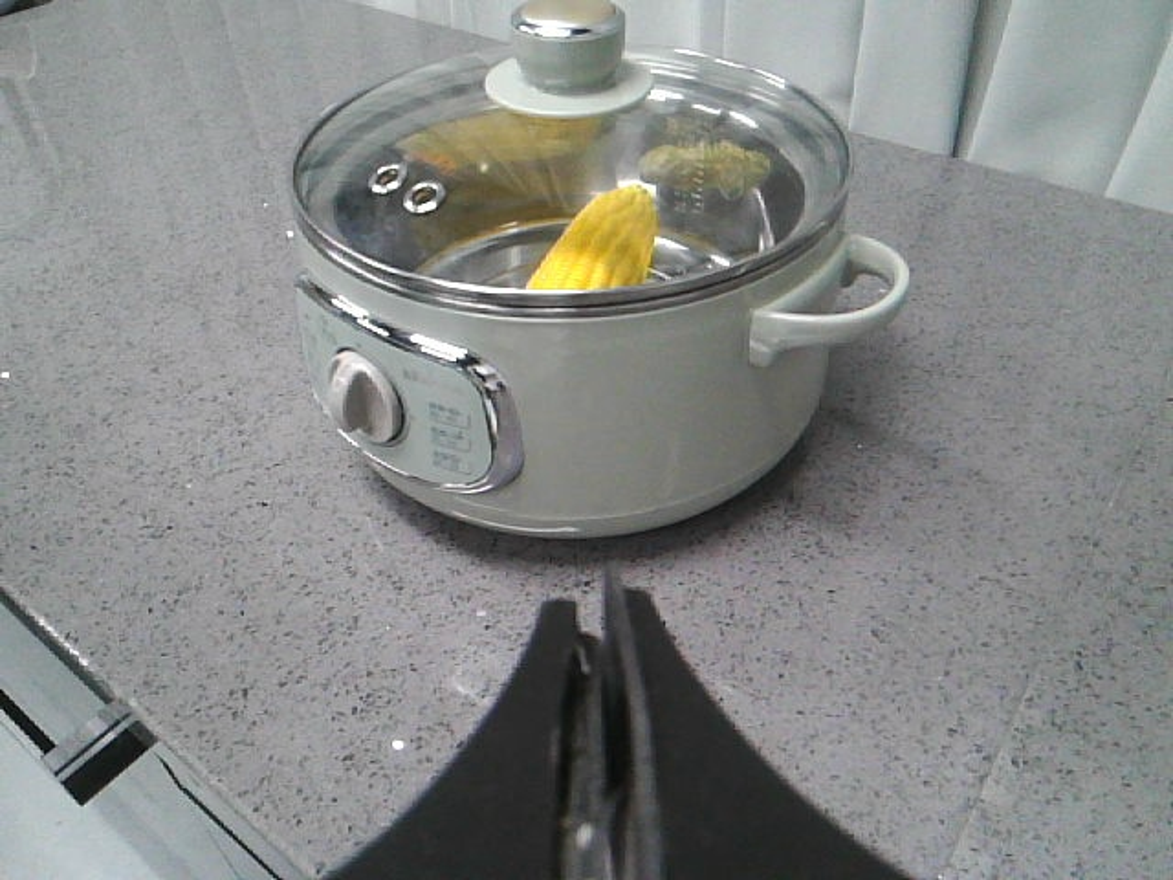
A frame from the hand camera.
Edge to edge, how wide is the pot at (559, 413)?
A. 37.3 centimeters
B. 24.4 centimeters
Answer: B
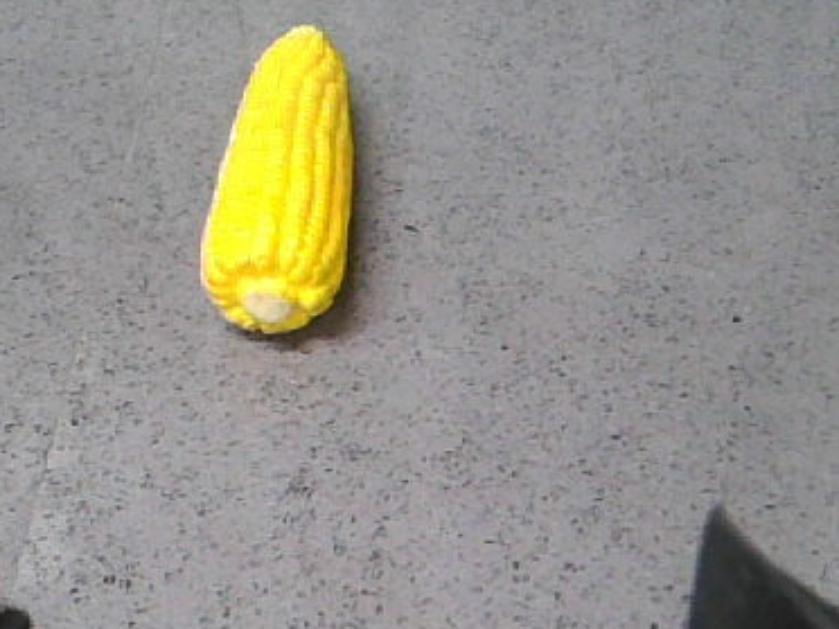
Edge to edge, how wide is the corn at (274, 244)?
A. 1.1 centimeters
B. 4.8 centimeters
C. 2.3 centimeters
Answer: B
